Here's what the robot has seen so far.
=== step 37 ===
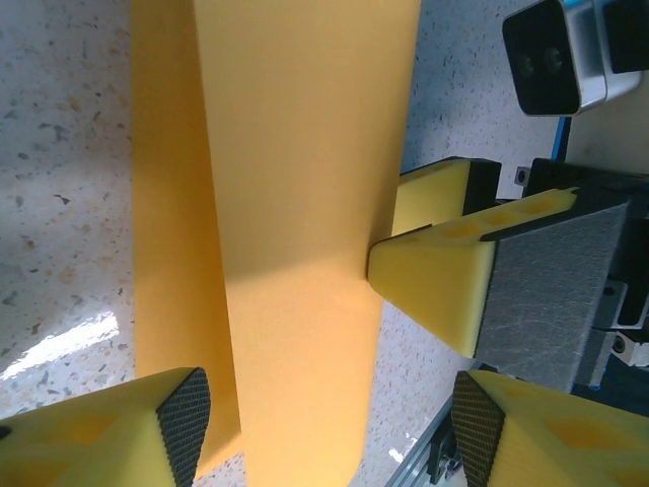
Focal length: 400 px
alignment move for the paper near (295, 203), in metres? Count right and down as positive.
-0.009, -0.035
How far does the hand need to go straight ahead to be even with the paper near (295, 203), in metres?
0.030
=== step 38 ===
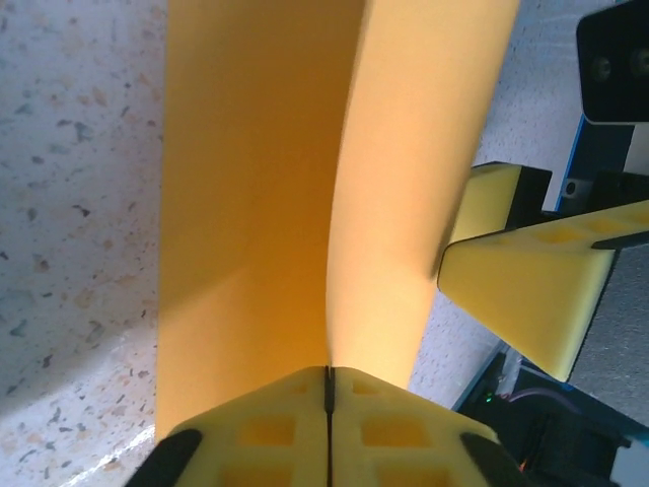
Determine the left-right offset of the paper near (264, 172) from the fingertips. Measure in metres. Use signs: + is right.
-0.017
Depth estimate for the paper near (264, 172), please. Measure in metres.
0.098
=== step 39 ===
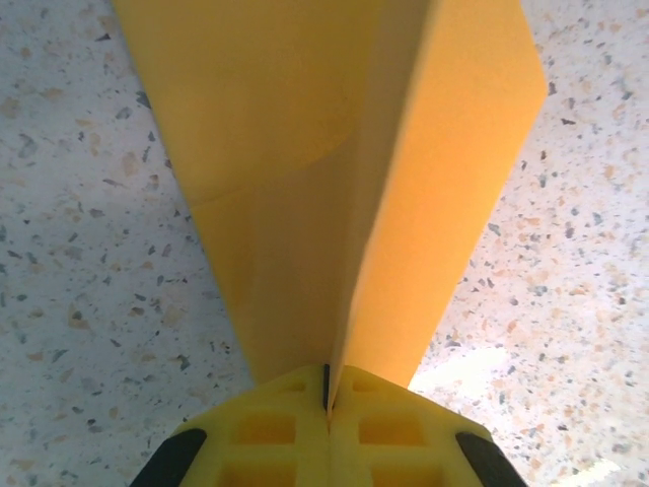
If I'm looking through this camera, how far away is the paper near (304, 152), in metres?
0.097
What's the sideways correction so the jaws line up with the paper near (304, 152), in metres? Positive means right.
-0.007
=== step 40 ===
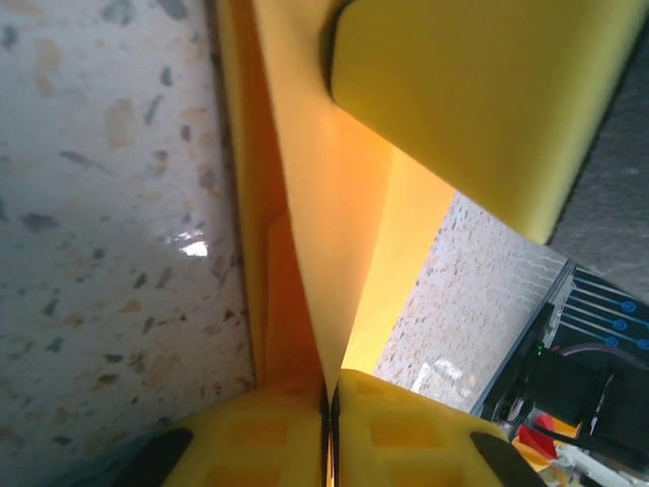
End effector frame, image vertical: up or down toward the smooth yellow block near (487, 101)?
up
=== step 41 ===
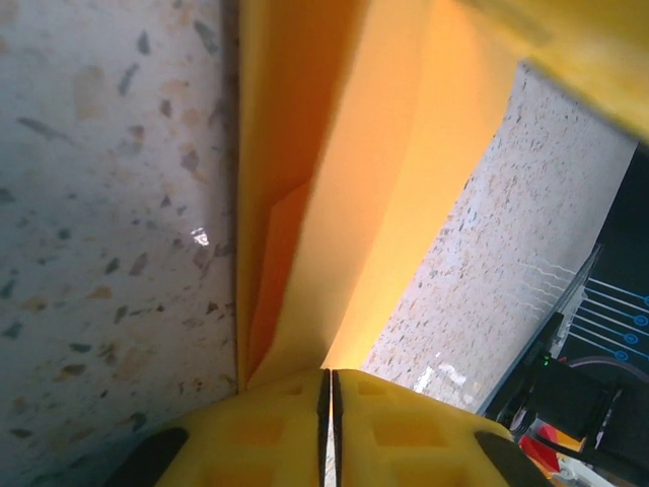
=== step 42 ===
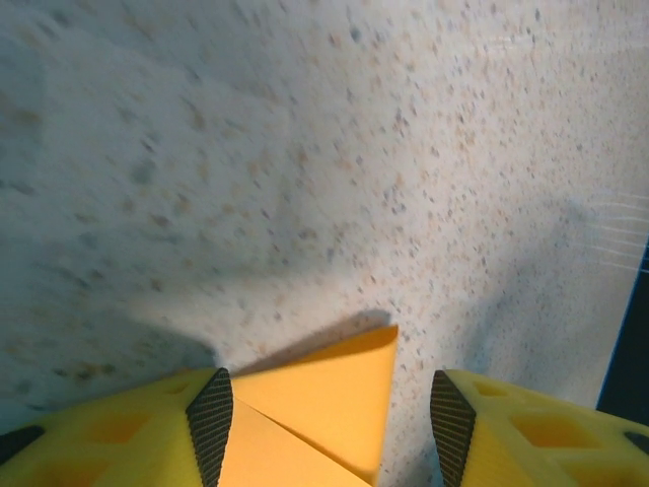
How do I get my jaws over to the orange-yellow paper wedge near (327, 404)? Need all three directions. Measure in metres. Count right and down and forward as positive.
-0.001, 0.025, 0.017
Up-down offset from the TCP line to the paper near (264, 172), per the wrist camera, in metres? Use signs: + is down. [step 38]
-0.044
